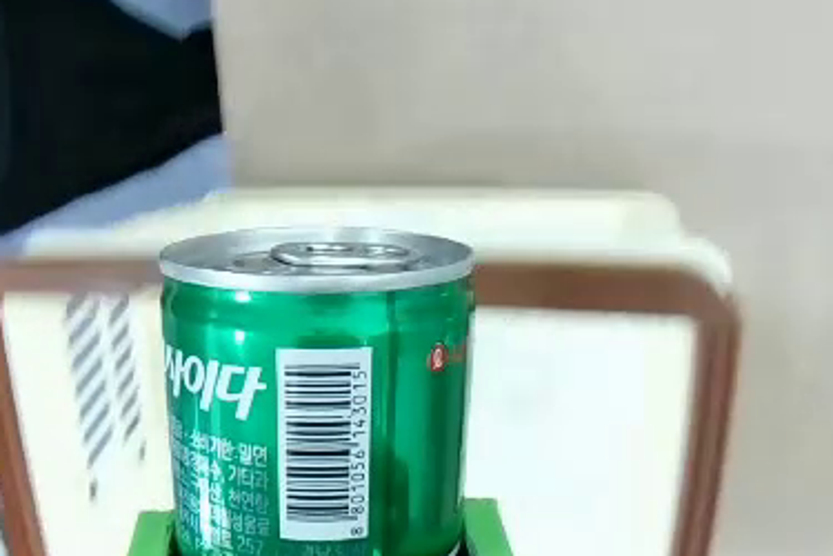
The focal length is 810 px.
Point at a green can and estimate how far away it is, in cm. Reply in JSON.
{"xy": [316, 341], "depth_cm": 11.0}
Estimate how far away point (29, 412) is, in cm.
29.2
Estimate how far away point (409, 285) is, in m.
0.112
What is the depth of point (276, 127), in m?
0.428
